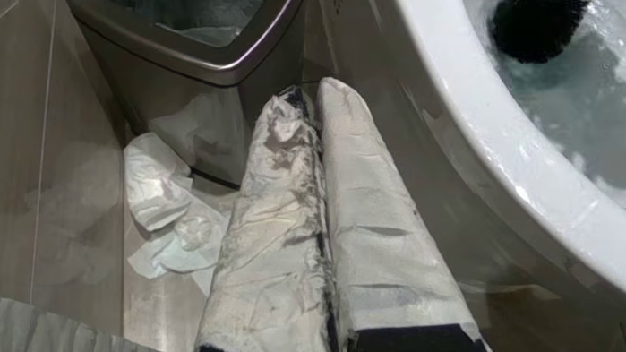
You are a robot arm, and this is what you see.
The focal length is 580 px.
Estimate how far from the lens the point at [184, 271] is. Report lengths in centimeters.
73.6 cm.
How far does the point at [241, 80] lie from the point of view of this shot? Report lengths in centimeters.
Around 55.5 cm.
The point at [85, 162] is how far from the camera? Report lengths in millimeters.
The camera is 625 mm from the point at [85, 162].
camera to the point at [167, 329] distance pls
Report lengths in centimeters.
The camera is 70.9 cm from the point at [167, 329].
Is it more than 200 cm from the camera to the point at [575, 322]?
No
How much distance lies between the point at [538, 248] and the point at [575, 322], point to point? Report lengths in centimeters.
It comes to 43.6 cm.
